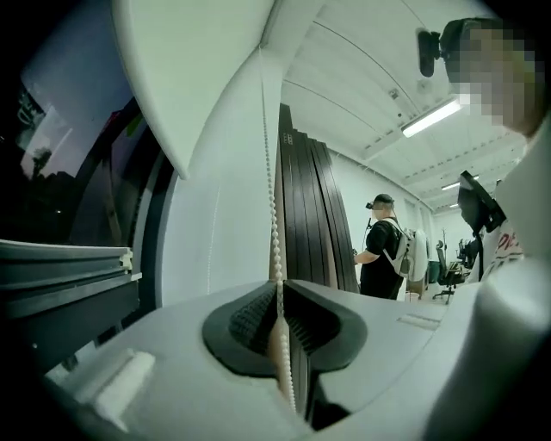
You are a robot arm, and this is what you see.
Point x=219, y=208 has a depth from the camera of 28.2cm.
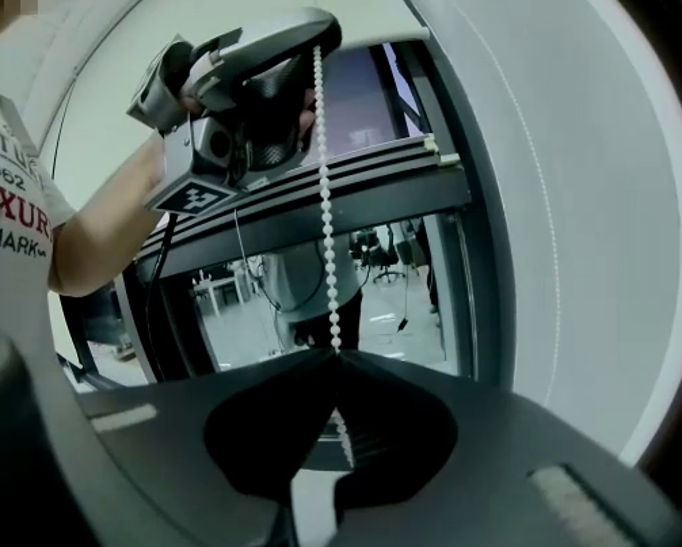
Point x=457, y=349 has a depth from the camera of 50.7cm.
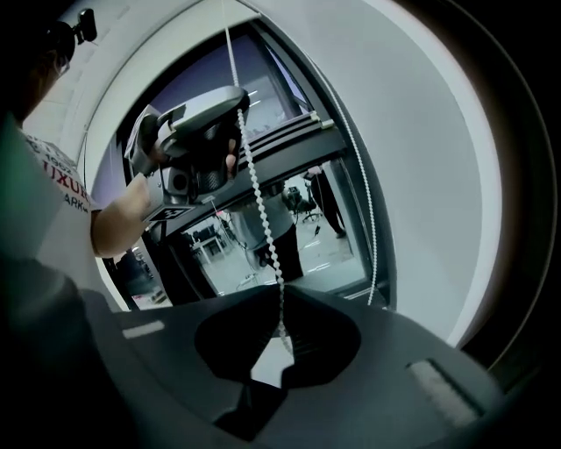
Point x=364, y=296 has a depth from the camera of 47.1cm.
